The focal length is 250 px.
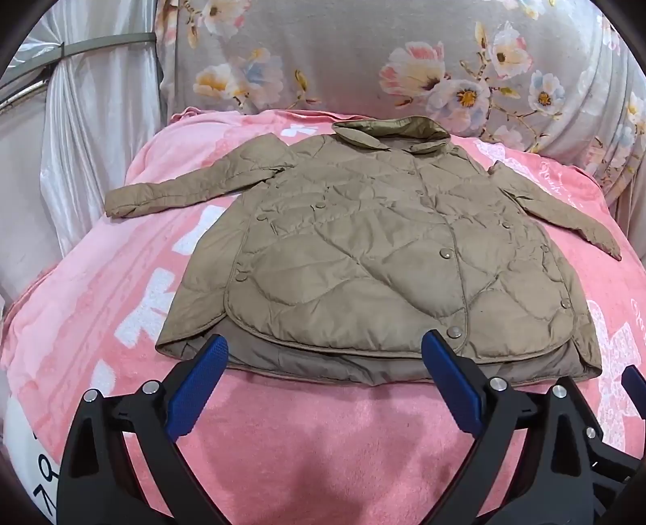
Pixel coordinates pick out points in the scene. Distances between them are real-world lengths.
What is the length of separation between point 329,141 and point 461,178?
30.0 cm

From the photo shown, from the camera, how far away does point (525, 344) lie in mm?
160

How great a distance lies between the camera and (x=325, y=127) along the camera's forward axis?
0.638 meters

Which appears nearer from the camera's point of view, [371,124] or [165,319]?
[165,319]

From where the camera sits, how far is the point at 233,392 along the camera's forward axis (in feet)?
0.592

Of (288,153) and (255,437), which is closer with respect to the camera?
(255,437)

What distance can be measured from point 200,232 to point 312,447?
0.317 m

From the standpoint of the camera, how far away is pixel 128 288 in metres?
0.259

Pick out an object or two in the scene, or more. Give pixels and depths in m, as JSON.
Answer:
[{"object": "pink blanket", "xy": [323, 436], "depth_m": 0.155}, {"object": "floral bedding", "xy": [363, 59], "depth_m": 0.477}]

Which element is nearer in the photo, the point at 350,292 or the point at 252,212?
the point at 350,292

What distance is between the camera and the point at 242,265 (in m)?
0.261

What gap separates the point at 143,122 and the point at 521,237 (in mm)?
910

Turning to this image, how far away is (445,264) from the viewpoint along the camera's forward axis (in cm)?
22.4

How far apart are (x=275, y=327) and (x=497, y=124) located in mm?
859

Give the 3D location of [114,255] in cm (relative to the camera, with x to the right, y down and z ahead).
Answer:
(-35.1, -1.1, 30.8)

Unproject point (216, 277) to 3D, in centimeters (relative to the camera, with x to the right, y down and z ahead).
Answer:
(-11.6, 1.7, 25.2)

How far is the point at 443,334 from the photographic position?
0.181m

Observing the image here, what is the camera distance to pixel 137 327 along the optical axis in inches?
8.57
